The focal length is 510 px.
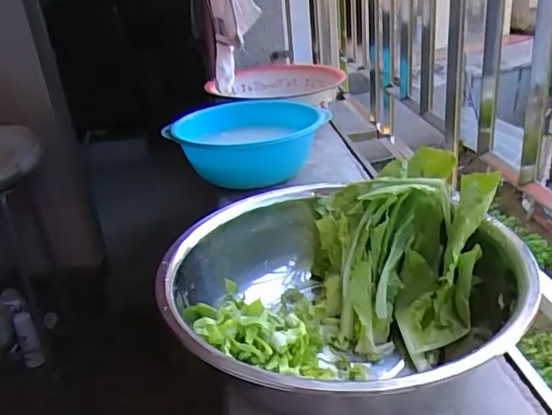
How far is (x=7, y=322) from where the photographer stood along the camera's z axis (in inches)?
73.97

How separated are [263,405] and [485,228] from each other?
0.28m

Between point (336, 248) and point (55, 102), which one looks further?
point (55, 102)

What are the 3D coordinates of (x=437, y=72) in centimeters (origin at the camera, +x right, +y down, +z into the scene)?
(36.7, -30.6, 116.9)

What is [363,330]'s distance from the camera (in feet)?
1.67

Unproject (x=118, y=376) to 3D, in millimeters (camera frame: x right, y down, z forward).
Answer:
(-601, 643, 1954)

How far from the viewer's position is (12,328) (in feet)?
6.16

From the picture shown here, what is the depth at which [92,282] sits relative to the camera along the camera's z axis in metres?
2.33

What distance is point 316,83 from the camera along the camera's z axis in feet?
4.21

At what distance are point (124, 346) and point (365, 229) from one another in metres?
1.90

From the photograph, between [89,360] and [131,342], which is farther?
[131,342]

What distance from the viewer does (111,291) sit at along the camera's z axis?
2.33m

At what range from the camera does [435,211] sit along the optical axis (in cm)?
56.0

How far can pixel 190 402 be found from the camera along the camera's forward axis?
6.319 ft

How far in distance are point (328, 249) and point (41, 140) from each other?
1.51 metres

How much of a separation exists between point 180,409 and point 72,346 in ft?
1.62

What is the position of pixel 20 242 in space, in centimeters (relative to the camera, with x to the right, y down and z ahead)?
(-92.3, 12.6, 185.9)

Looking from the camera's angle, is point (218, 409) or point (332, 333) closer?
point (332, 333)

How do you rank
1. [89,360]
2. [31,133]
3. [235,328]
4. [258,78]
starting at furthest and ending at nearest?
[89,360]
[31,133]
[258,78]
[235,328]

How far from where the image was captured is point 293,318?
0.50 metres

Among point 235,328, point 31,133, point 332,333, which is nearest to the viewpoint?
point 235,328

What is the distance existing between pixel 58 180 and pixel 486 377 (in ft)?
6.15

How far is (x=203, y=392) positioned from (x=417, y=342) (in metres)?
1.62
